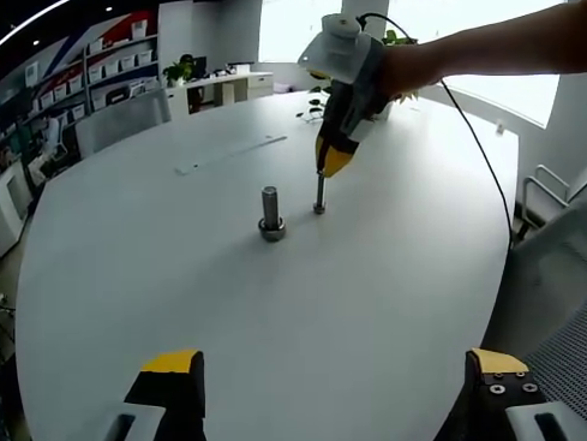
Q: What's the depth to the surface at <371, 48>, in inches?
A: About 8 in.
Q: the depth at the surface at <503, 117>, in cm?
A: About 155 cm.
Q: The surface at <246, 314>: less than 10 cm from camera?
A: No.
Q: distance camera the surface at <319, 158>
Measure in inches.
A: About 13 in.
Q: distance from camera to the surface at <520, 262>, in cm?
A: About 26 cm.
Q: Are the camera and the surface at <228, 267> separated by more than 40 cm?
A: No.
